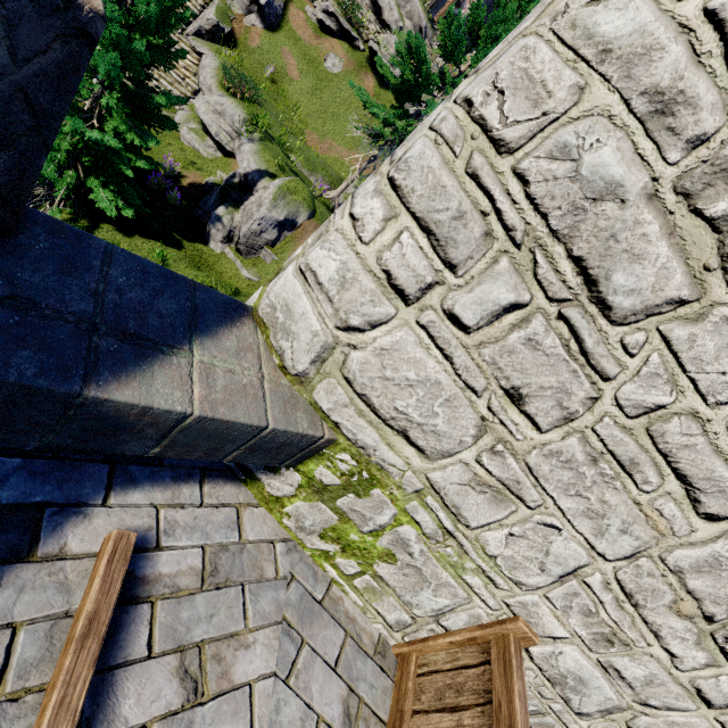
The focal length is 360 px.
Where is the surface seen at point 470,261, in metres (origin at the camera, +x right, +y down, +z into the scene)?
(0.54, -0.52, 1.84)

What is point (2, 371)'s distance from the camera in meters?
1.28

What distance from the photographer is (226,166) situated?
14.4m

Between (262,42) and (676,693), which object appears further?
(262,42)

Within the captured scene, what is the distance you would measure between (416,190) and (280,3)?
26905mm

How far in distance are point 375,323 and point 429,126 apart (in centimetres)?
110

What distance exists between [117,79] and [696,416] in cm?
1185

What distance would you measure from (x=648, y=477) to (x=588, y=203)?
1520 mm

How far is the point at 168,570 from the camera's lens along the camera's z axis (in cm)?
225

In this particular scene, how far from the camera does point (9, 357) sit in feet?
4.31

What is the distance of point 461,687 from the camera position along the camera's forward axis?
265cm

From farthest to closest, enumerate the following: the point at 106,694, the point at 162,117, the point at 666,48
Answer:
1. the point at 162,117
2. the point at 106,694
3. the point at 666,48

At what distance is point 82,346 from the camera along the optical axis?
1530 mm

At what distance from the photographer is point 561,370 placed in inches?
75.9

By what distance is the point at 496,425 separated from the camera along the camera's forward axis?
2.15 m

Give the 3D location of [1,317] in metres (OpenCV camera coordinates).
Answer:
(-1.36, -0.17, 1.36)

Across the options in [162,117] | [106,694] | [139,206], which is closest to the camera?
[106,694]

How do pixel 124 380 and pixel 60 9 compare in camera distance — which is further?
pixel 124 380

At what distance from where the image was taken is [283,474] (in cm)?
278

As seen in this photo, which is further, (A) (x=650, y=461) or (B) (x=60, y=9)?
(A) (x=650, y=461)

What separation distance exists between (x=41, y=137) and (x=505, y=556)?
3.23 m

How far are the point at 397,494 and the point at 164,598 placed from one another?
5.08ft

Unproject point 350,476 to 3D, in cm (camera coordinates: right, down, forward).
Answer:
(-9, 80, 260)
